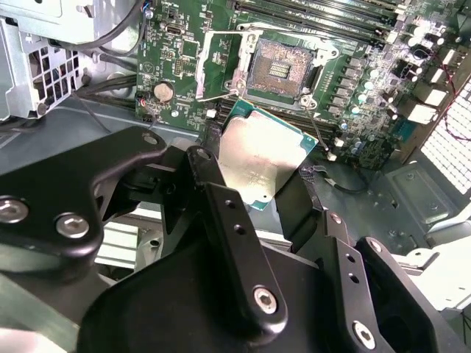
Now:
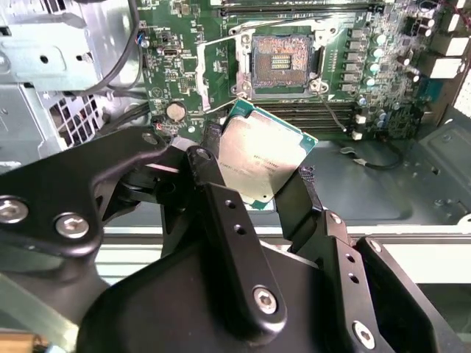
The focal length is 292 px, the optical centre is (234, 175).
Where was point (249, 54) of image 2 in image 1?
[251, 53]
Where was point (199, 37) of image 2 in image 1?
[206, 24]
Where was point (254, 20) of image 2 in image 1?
[264, 23]
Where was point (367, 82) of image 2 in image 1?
[352, 110]
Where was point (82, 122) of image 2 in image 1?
[60, 78]
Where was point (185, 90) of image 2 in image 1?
[178, 73]
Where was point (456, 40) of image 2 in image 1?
[435, 92]
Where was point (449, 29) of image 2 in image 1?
[432, 80]
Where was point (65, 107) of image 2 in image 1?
[46, 57]
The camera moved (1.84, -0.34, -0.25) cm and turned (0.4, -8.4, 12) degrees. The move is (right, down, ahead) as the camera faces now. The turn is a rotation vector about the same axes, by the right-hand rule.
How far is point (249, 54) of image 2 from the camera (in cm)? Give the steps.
Same point in image 1: (251, 53)
Lens distortion: small
Without the rotation = (251, 53) rotated by (-0.4, 8.4, -12) degrees = (268, 48)
Disparity in x = 268 - 249 = 19 px
Pixels from centre = 268 - 234 = 34 px
Depth = (focal length × move right - pixels from centre × move ahead) / disparity = (292 × 1.84 - 34 × (-0.25)) / 19 = (537.28 - (-8.5)) / 19 = 545.78 / 19 = 28.7 cm
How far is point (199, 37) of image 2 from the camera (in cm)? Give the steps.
Same point in image 1: (206, 24)
Lens distortion: small
Without the rotation = (206, 24) rotated by (-0.4, 8.4, -12) degrees = (218, 33)
Disparity in x = 218 - 199 = 19 px
Pixels from centre = 218 - 234 = -16 px
Depth = (focal length × move right - pixels from centre × move ahead) / disparity = (292 × 1.84 - (-16) × (-0.25)) / 19 = (537.28 - 4) / 19 = 533.28 / 19 = 28.1 cm
